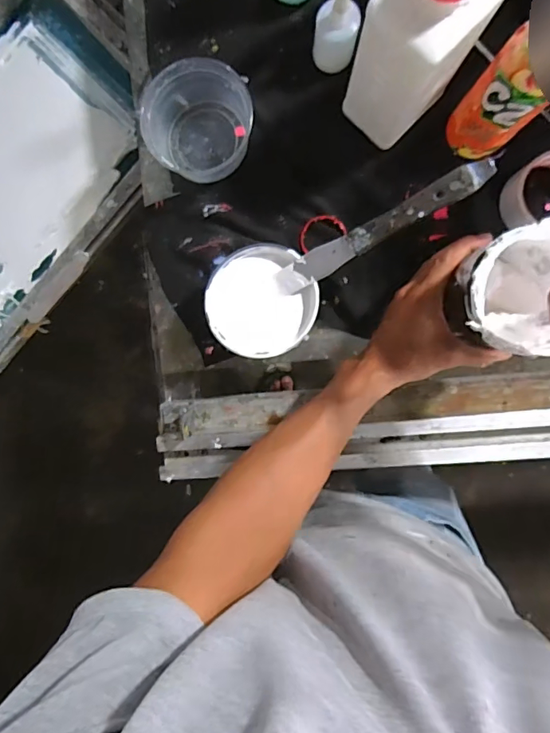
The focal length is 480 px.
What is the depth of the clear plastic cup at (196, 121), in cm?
52.8
